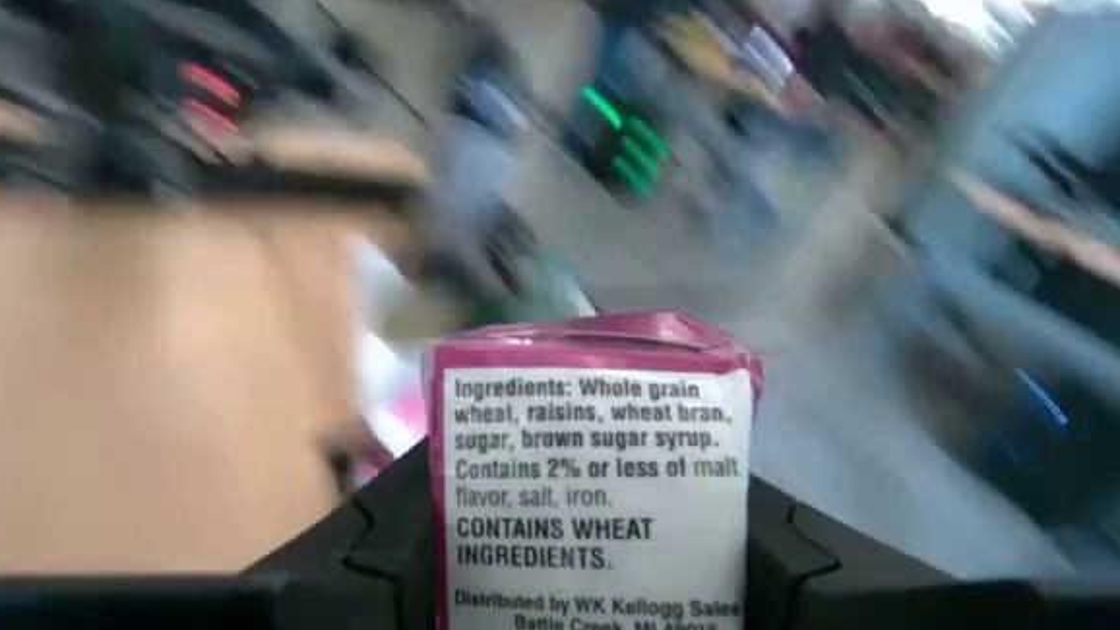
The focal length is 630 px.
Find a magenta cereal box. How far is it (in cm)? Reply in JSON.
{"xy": [597, 510], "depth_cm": 7.2}
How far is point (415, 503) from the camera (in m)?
0.074
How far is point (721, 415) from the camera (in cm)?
7.2
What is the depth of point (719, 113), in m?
3.391
